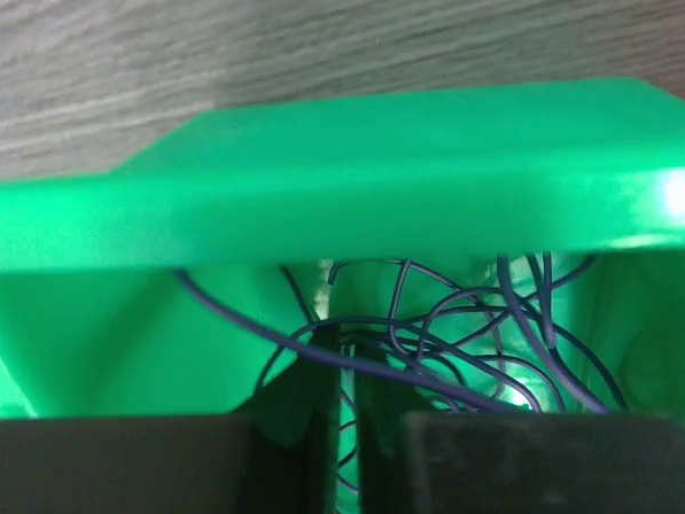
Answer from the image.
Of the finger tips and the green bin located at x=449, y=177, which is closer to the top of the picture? The green bin located at x=449, y=177
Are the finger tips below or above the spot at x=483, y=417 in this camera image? Above
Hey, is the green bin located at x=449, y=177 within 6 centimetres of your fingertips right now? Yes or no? No
